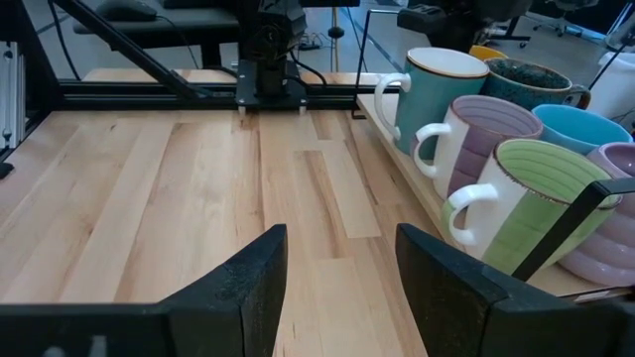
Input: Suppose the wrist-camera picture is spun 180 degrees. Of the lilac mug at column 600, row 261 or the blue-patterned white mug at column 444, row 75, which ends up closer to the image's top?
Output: The lilac mug.
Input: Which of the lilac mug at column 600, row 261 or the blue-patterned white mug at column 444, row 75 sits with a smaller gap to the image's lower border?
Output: The lilac mug.
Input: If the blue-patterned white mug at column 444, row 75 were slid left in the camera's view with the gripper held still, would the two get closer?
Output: Yes.
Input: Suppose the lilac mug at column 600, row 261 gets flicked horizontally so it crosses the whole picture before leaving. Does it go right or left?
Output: Left.
